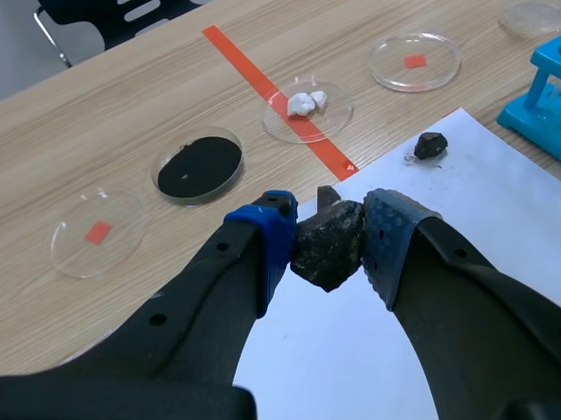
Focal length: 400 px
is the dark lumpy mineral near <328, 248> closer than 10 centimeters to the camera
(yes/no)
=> no
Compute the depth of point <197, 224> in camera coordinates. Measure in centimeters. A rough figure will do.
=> about 35 centimeters
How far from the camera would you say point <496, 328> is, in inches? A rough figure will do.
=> about 3 inches
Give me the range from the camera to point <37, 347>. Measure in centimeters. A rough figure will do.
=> about 31 centimeters
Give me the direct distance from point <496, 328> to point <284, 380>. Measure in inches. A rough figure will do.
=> about 8 inches
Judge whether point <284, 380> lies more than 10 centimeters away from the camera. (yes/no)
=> yes
